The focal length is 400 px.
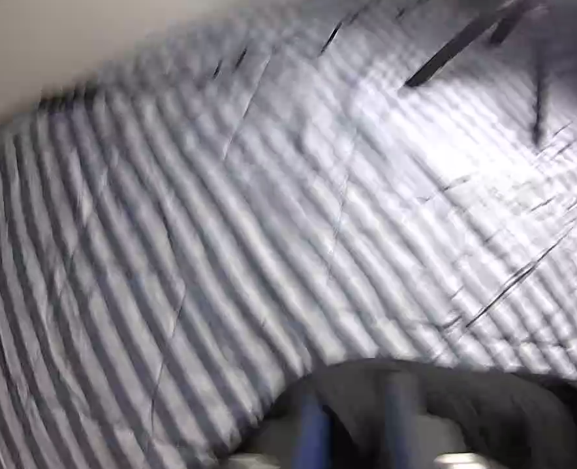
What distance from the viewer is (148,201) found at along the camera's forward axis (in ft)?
0.95

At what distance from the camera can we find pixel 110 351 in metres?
0.23

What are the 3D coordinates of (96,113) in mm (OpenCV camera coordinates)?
(-182, -115, 328)

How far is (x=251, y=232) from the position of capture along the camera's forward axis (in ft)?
0.93

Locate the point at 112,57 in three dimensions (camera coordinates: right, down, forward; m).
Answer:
(-0.194, -0.191, 0.367)

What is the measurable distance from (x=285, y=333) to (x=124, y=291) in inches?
4.55

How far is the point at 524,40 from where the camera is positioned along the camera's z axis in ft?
1.45

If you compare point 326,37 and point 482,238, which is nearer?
point 482,238

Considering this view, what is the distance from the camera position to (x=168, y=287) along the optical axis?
26.8 centimetres

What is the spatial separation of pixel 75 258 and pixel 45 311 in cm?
4.4

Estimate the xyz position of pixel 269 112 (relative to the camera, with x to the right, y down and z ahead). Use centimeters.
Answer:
(-1.9, -10.4, 32.8)

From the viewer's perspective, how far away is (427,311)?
0.25 metres

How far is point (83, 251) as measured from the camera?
26.1 centimetres

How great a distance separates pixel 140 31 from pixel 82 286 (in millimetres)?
297

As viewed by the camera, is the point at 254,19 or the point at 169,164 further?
the point at 254,19

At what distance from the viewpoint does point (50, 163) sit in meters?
0.30

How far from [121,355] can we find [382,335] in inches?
6.70

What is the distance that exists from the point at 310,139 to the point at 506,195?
17.1cm

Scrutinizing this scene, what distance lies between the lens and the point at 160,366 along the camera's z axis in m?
0.23

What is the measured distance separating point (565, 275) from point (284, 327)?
22.8 cm

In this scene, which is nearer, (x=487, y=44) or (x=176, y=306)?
(x=176, y=306)
